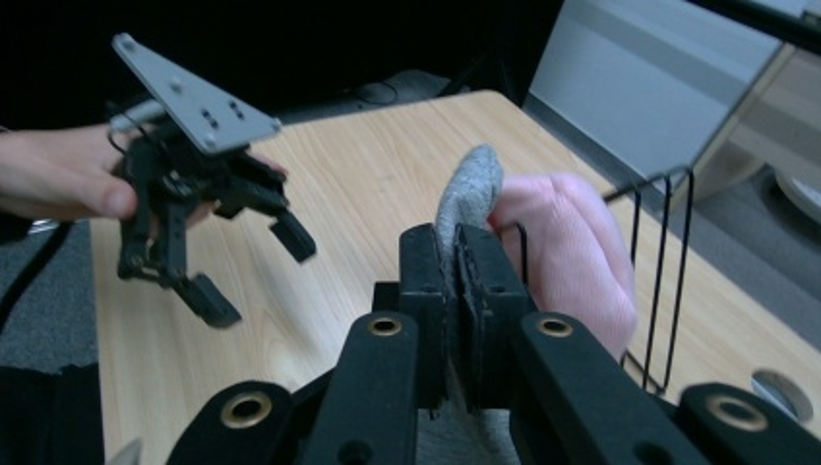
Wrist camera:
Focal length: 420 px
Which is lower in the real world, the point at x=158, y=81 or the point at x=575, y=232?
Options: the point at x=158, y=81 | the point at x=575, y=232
the point at x=575, y=232
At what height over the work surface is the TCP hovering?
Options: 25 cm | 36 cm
25 cm
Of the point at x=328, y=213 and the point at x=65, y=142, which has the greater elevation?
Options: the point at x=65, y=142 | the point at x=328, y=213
the point at x=65, y=142
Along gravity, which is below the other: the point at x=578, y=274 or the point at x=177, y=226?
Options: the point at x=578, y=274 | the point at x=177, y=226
the point at x=177, y=226
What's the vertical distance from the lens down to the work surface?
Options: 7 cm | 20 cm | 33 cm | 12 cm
33 cm
